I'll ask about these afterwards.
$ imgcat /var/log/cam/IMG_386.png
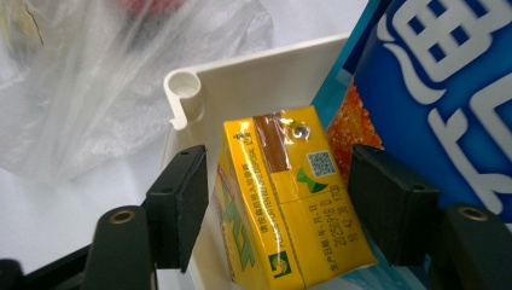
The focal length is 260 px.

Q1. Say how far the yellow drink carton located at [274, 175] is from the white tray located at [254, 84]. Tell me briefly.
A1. Estimated: 97 millimetres.

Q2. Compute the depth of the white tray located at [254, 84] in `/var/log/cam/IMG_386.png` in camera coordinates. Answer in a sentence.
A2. That's 177 millimetres.

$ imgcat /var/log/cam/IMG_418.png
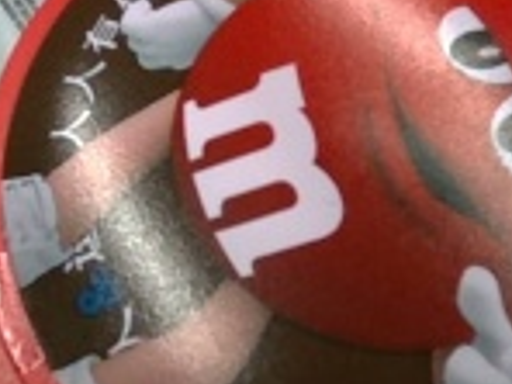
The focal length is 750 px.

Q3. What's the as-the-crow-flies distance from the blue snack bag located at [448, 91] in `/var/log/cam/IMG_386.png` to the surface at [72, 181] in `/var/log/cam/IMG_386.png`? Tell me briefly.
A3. Estimated: 220 millimetres.

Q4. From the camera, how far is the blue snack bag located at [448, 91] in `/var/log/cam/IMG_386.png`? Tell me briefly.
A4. Roughly 88 millimetres.

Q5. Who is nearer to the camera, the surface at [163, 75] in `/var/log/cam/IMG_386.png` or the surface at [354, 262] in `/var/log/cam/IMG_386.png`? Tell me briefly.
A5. the surface at [354, 262] in `/var/log/cam/IMG_386.png`

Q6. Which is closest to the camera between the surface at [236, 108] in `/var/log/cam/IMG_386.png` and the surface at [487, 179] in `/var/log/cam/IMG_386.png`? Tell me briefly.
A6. The surface at [487, 179] in `/var/log/cam/IMG_386.png`.

